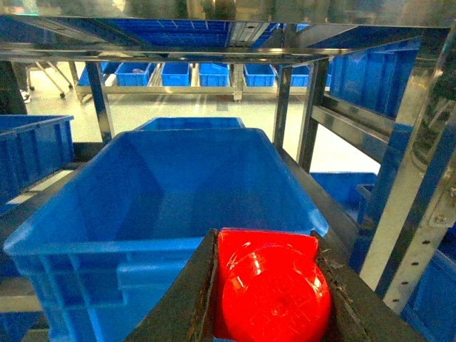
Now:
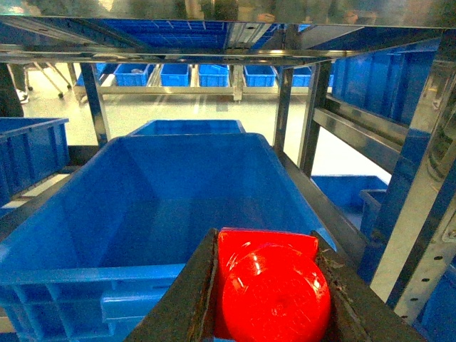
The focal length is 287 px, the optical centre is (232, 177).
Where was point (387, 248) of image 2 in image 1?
[377, 231]
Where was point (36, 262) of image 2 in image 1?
[55, 241]
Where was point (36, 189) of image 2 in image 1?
[42, 184]
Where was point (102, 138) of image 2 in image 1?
[107, 135]
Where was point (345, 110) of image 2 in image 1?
[342, 107]
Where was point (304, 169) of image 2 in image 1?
[303, 164]
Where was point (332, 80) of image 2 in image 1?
[330, 79]
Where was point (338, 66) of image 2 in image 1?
[336, 65]
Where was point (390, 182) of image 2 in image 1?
[380, 171]
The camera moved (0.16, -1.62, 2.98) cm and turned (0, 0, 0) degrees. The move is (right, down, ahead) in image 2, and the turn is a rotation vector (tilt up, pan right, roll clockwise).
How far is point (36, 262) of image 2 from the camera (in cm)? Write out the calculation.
In image 1: (55, 241)
Lens distortion: small
Corrected for the turn = (55, 241) rotated by (0, 0, 0) degrees = (55, 241)
Parallax in y = 241 - 262 = -21 px
Pixels from centre = 241 - 177 = 64 px
Depth = (focal length * move down - pixels from centre * move ahead) / parallax = (287 * (-1.62) - 64 * 2.98) / (-21) = (-464.94 - 190.72) / (-21) = -655.66 / (-21) = 31.2 cm
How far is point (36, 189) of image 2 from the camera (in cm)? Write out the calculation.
In image 1: (42, 184)
Lens distortion: small
Corrected for the turn = (42, 184) rotated by (0, 0, 0) degrees = (42, 184)
Parallax in x = 42 - 36 = 6 px, too small to triangulate
Depth by eye ~ 90.9 cm
